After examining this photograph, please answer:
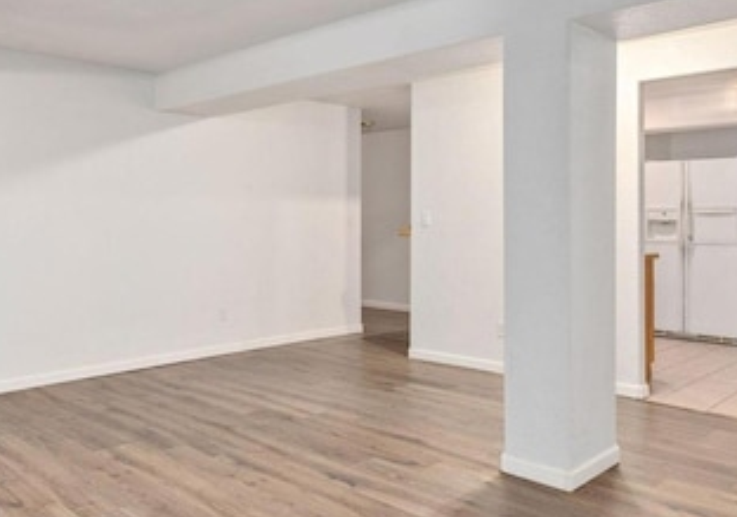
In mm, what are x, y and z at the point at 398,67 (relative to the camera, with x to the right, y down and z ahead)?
(150, -1078, 3955)

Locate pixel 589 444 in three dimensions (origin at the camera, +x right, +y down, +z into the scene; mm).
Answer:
(987, 845, 3326)

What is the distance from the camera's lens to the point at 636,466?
3.48 m

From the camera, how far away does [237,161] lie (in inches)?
243

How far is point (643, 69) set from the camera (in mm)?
4721

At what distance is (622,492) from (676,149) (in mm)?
5858

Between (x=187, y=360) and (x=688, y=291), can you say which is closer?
(x=187, y=360)

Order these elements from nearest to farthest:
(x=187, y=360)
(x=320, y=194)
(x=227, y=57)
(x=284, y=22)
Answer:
(x=284, y=22), (x=227, y=57), (x=187, y=360), (x=320, y=194)

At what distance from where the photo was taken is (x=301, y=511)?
2.85 metres

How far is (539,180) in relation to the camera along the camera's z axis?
3221 mm

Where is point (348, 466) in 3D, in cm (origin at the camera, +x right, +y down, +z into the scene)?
(-11, 99, 339)

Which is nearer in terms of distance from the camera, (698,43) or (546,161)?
(546,161)

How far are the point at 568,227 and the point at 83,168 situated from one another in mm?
3576

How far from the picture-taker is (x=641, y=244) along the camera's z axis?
4.85 m

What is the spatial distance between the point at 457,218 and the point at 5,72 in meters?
3.56

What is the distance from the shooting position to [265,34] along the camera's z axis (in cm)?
427

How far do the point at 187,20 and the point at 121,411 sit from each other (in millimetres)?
2381

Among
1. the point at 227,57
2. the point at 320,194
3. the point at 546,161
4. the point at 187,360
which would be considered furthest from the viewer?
the point at 320,194

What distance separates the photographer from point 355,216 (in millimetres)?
7321

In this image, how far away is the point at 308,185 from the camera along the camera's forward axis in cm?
685

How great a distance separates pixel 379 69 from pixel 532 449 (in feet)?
7.13

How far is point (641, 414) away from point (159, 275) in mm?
3597
